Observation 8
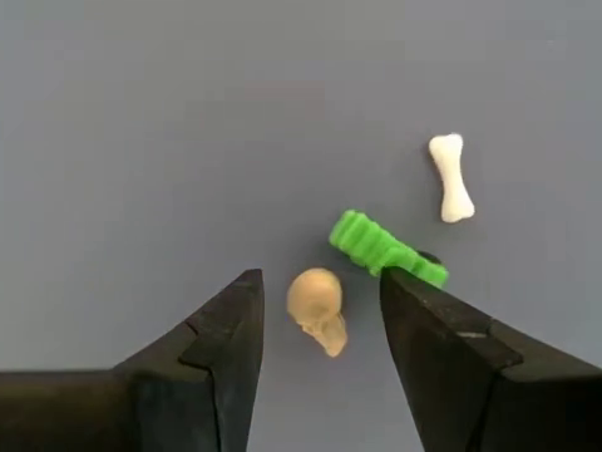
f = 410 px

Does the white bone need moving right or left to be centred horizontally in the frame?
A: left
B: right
A
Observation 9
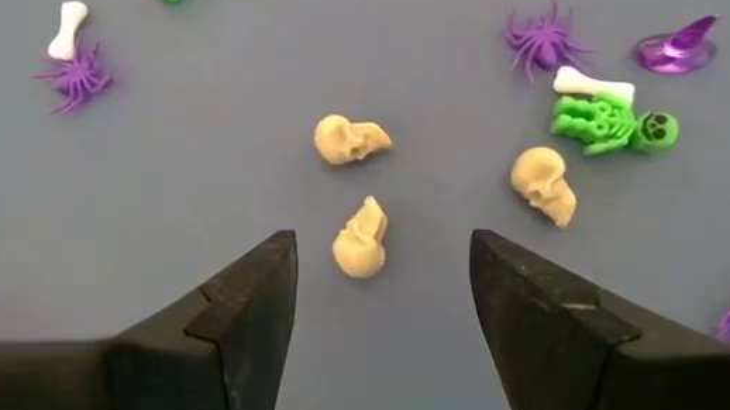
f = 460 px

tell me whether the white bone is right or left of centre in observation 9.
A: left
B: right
B
